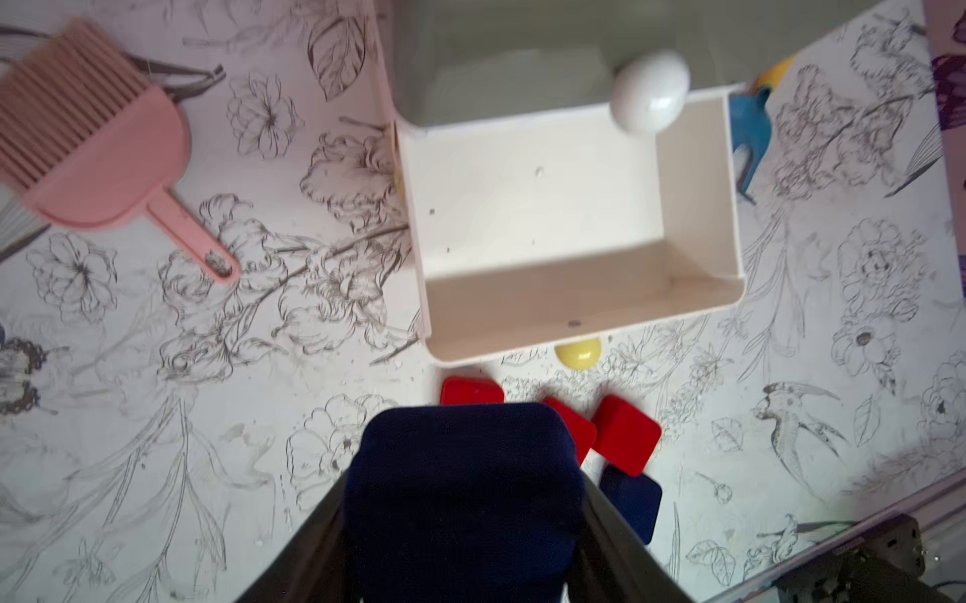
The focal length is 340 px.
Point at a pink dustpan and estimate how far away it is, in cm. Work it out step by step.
Position in the image: (95, 136)
Edges: (74, 228), (181, 113)
Span in the image = √((181 − 74)² + (228 − 113)²) = 157 px
True span ≈ 11.0 cm
Distance from the camera = focal length × true span / span in the image = 340 × 11.0 / 157 = 23.8 cm
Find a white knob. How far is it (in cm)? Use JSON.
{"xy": [652, 84], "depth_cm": 12.6}
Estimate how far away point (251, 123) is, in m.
0.269
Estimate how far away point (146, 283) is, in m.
0.259
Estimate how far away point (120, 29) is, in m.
0.252
